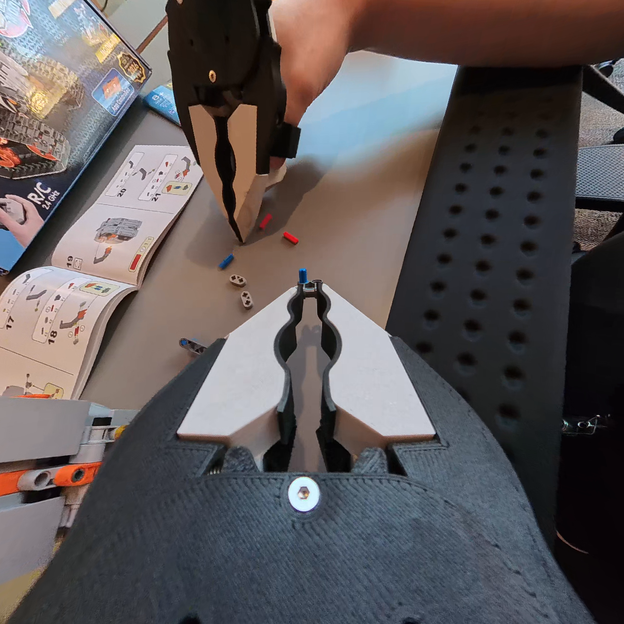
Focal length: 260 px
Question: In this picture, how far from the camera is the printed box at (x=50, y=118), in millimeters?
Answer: Somewhere near 279 millimeters.

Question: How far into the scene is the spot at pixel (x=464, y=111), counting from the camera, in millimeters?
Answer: Somewhere near 224 millimeters.

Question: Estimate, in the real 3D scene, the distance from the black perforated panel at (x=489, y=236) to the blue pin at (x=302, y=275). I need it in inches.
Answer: They're about 5.2 inches apart.

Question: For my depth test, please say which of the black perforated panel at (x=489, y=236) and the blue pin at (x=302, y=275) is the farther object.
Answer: My answer is the black perforated panel.

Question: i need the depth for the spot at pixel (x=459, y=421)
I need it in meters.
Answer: Looks like 0.067 meters.

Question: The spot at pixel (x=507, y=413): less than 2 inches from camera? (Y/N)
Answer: N.

